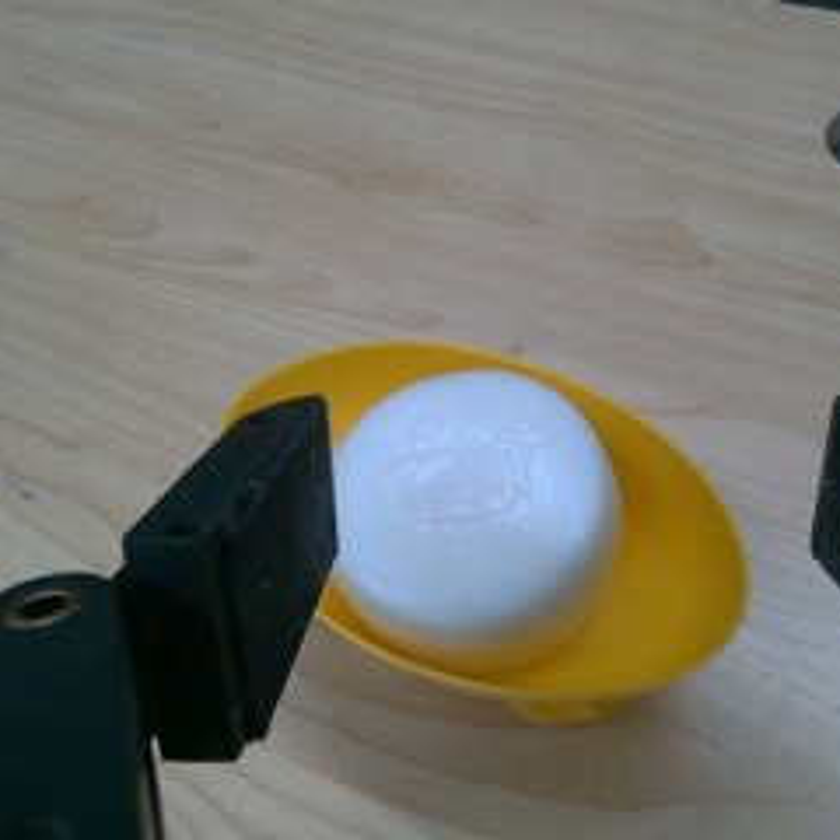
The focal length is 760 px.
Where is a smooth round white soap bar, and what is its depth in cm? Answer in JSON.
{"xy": [474, 484], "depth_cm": 16.0}
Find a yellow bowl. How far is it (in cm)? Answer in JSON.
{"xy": [670, 610], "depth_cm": 16.4}
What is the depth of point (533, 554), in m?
0.152
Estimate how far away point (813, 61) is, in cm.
33.8
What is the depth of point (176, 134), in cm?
34.6
